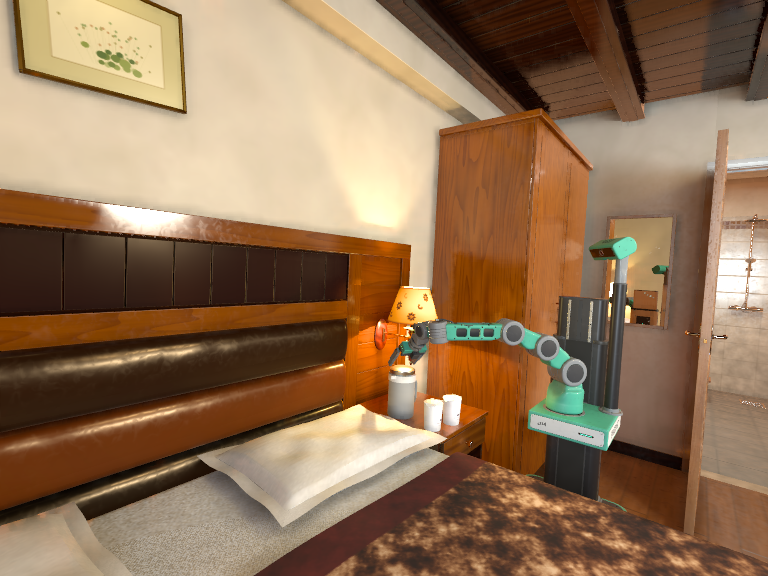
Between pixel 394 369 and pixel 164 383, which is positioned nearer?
pixel 164 383

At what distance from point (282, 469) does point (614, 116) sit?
3242 mm

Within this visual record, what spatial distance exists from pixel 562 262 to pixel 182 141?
227.0 cm

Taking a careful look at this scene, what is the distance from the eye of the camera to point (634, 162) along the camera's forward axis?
286.6 centimetres

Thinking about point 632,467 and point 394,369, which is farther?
point 632,467

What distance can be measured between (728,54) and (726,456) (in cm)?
274.7

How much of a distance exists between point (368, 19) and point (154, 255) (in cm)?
132.3

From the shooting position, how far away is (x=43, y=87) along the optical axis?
0.986 m

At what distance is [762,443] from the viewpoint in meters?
3.240

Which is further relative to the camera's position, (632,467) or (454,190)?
(632,467)

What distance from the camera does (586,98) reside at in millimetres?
2788

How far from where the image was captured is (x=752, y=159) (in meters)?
2.465

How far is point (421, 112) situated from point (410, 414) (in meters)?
1.653

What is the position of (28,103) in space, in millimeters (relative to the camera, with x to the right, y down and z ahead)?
(-869, -451, 967)

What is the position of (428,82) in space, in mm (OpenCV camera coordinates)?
(236, -1088, 2095)

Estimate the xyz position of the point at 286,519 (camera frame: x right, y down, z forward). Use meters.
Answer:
(-0.241, 0.571, 0.976)

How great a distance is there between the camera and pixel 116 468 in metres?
1.089

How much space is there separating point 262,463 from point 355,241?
3.331 feet

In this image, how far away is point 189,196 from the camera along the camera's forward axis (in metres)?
1.282

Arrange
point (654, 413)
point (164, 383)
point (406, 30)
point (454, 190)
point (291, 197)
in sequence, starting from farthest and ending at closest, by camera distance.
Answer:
point (654, 413) > point (454, 190) > point (406, 30) > point (291, 197) > point (164, 383)

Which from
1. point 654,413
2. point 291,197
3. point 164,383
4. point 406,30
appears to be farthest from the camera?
point 654,413

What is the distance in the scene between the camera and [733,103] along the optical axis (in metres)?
2.529

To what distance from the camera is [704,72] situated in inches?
93.37
